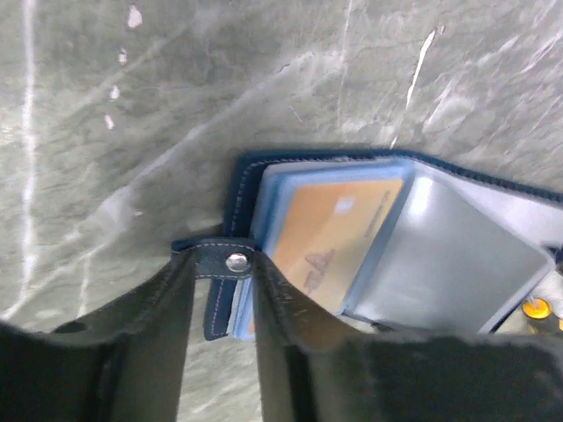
**Suppose a robot drags the card holder at (507, 201) a little to the left. Relative to the image, is that away from the centre or toward the centre?
Options: away from the centre | toward the centre**
toward the centre

**If the card holder at (507, 201) must end up exactly halfway across the photo, which way does it travel, left or right?
Options: left | right**
left

**Seen from the wrist camera, if a straight sideways move brings the gripper against the orange credit card at (339, 211), which side of the orange credit card at (339, 211), left or right, stays untouched?
Options: right | left**
right

